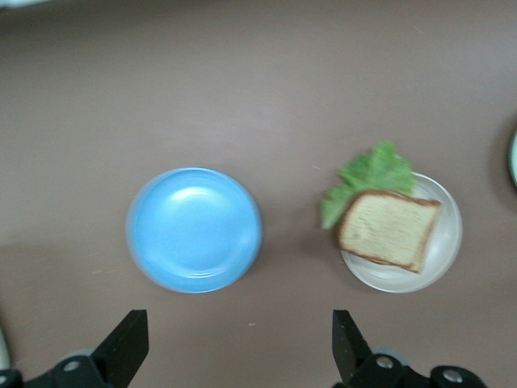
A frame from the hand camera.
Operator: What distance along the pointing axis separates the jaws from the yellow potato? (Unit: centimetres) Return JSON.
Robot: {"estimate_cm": null}
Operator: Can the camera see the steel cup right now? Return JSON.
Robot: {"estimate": false}
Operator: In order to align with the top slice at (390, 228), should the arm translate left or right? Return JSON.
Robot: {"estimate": "right"}
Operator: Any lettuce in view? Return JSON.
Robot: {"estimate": true}
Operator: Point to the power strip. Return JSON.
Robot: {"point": null}
